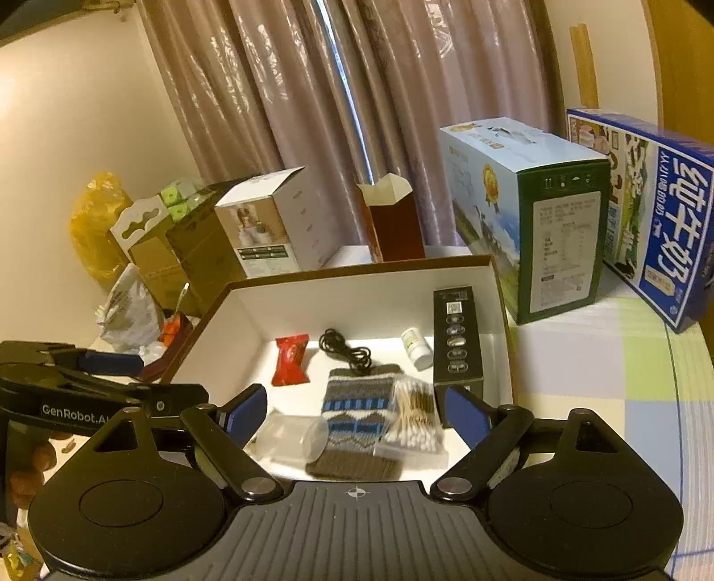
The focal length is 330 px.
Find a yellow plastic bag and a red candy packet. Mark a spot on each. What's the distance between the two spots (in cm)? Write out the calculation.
Yellow plastic bag: at (97, 208), depth ≈ 110.2 cm
Red candy packet: at (288, 374), depth ≈ 41.4 cm
Difference across the image ≈ 118.6 cm
Depth difference = 110.2 − 41.4 = 68.8 cm
Total distance = √(difference across the image² + depth difference²) = √(118.6² + 68.8²) = 137.1 cm
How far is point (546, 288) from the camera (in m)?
0.353
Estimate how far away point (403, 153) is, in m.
1.264
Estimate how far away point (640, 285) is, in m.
0.340
